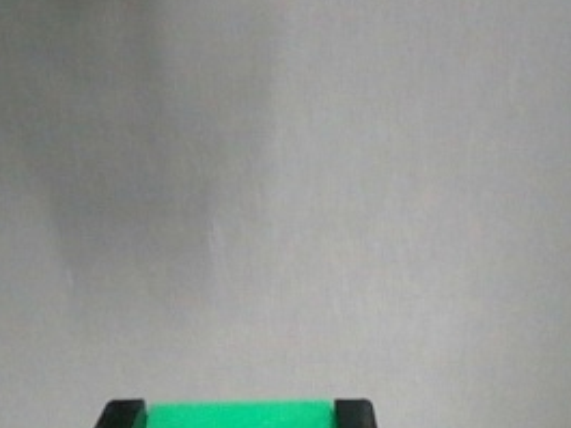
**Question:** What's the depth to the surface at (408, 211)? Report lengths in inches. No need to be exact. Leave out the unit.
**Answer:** 10

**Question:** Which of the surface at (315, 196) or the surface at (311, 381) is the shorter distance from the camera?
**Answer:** surface at (315, 196)

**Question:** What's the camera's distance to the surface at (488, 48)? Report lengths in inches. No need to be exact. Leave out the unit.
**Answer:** 9

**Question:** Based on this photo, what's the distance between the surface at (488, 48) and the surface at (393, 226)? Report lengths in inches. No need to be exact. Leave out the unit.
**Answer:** 3

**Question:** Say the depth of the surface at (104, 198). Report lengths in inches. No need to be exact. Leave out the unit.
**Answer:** 10

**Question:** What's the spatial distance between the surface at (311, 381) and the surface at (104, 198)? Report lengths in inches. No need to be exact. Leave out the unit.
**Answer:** 4

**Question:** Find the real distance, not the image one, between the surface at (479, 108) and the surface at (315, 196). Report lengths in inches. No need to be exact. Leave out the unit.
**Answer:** 2

